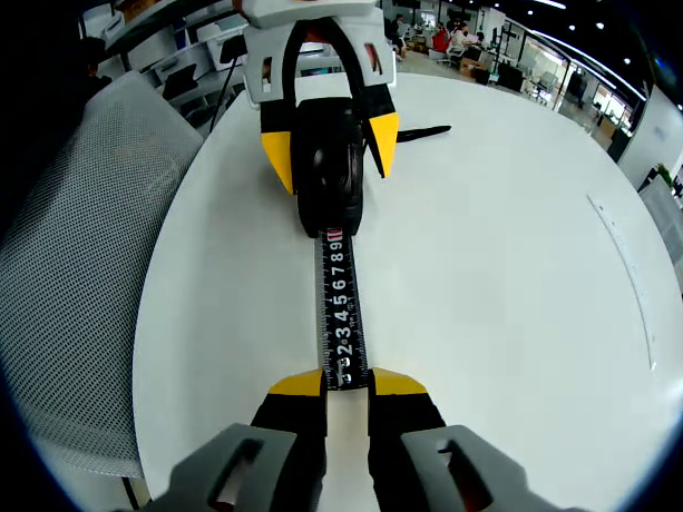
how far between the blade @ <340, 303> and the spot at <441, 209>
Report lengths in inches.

I get 4.8 in.

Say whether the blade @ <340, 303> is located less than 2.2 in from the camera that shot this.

No

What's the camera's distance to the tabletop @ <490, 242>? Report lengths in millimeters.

Roughly 167 mm.

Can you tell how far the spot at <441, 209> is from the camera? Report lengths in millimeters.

Around 185 mm.

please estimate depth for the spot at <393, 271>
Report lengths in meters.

Around 0.158 m.

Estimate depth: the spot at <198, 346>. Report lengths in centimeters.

It's about 13.4 cm away.

